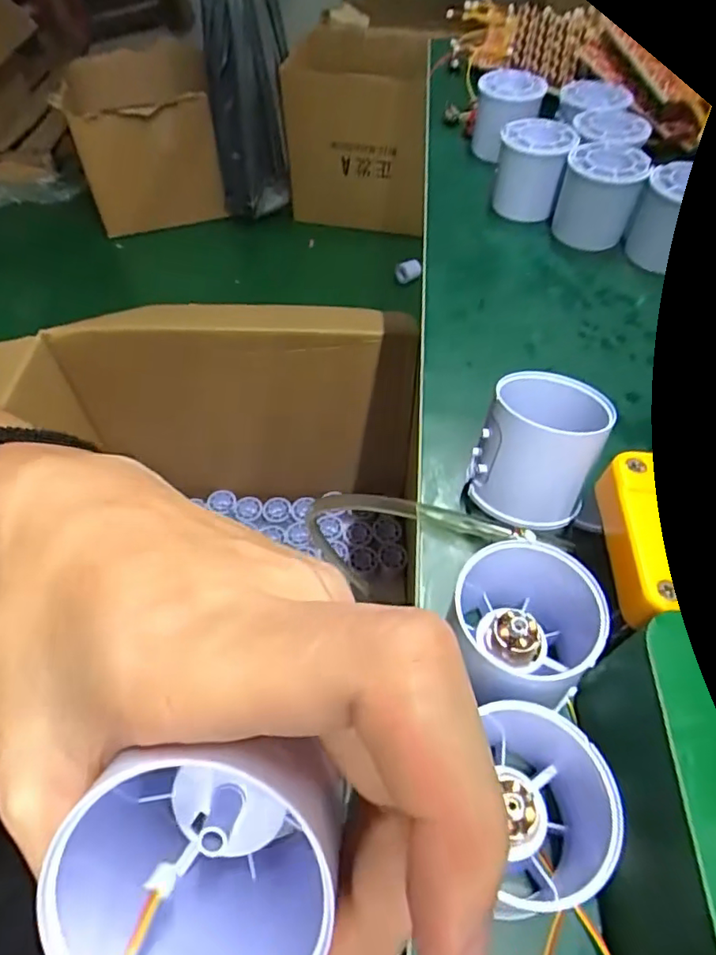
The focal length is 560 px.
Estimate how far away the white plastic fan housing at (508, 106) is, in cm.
47.7
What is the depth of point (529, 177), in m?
0.396
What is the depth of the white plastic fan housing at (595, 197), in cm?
40.2
